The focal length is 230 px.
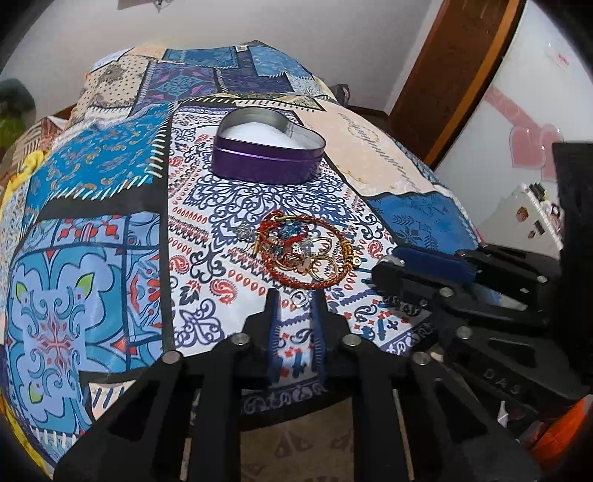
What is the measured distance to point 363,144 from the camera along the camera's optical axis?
29.6 centimetres

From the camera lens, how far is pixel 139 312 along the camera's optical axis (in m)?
0.106

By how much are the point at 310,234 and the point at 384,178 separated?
143 millimetres

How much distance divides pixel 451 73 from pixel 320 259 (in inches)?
79.02

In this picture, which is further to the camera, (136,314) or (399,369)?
(136,314)

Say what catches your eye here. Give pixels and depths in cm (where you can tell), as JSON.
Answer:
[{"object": "small silver ring", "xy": [300, 299]}, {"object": "purple heart-shaped tin", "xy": [268, 148], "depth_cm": 15.9}]

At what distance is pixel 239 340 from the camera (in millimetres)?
76

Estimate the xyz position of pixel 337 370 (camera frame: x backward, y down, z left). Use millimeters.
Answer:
(-67, 44, -14)

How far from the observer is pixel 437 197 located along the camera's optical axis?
0.239 meters

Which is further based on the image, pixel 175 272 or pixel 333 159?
pixel 333 159

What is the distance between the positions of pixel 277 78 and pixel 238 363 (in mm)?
702

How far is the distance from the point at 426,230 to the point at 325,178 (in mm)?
104

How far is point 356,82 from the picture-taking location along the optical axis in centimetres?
155.7

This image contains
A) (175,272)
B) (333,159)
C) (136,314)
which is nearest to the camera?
(136,314)

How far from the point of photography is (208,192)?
6.44 inches

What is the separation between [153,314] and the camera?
0.355ft

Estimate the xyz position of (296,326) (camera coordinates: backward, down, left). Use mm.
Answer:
(-116, 47, 0)

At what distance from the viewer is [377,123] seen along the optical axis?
182.2 centimetres
